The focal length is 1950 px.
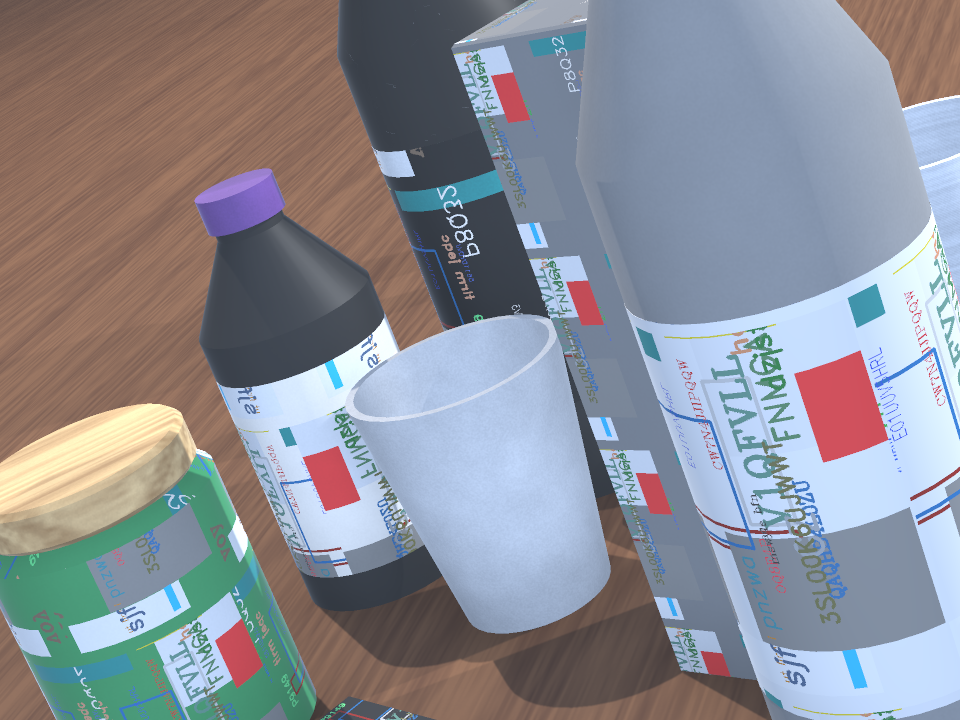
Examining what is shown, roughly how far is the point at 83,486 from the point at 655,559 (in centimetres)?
17.6

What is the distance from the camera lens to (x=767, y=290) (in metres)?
0.431

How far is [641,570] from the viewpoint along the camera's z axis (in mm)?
675

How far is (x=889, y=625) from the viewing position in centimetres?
46.0

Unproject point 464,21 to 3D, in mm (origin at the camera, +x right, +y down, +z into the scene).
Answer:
(-5, -118, 681)

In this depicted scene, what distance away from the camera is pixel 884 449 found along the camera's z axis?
1.460 ft

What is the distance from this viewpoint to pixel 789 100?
0.421m

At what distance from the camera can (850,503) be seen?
17.66 inches

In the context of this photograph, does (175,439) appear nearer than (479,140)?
Yes

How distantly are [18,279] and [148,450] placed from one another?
88.0cm

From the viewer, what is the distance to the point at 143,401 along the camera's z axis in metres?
1.059

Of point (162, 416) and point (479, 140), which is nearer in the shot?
point (162, 416)

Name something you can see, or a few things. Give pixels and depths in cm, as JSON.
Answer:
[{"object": "cup", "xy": [490, 468], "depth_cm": 63.4}]

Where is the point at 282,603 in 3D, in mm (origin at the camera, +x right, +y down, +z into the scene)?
(-76, 94, 755)

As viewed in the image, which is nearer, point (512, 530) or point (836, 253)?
point (836, 253)

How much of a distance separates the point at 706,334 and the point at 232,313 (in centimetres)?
28.8

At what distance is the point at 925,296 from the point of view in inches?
17.49

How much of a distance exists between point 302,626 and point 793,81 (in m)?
0.372
